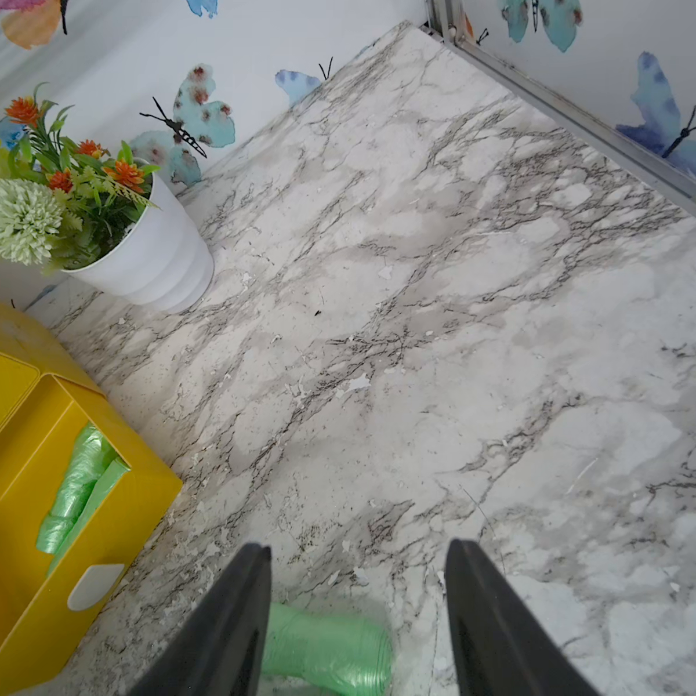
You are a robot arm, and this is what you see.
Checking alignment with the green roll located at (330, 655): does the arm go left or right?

left

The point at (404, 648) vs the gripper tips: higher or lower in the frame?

lower

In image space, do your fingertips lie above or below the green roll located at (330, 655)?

above

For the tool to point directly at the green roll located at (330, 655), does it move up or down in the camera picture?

down

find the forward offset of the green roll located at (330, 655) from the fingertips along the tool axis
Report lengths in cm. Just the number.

7.5

